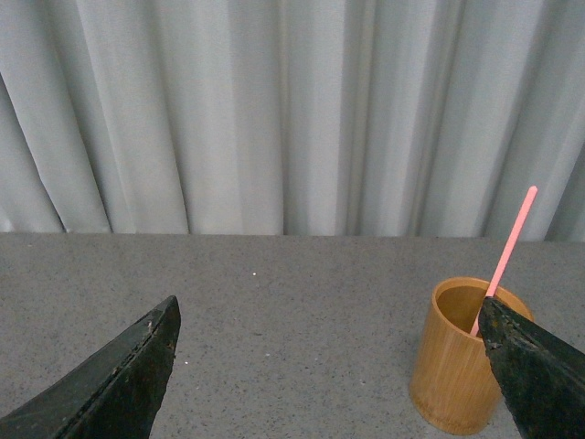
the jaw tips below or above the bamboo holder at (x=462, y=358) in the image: above
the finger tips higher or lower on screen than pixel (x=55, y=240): lower
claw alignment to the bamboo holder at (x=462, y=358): 5 inches right / 7 inches down
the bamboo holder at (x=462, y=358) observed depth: 12 inches
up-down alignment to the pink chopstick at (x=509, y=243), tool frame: 4 inches down
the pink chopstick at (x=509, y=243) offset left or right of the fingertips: 7 inches right
